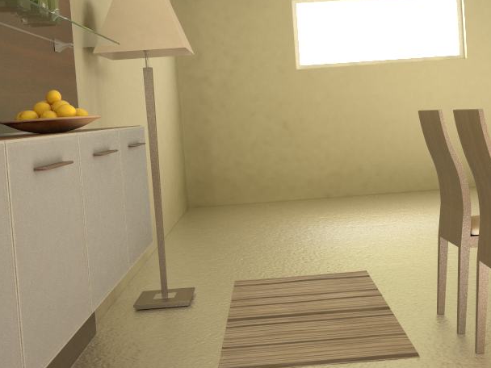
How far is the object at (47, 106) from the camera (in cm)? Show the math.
Endpoints: (16, 116), (86, 111)
Physical size ≈ 24.3 cm
Size in pixels = sqrt((86 - 16)^2 + (116 - 111)^2) = 70 px
Focal length ≈ 720 px
Distance = focal length * physical size / size in pixels = 720 * 24.3 / 70 = 249.9 cm
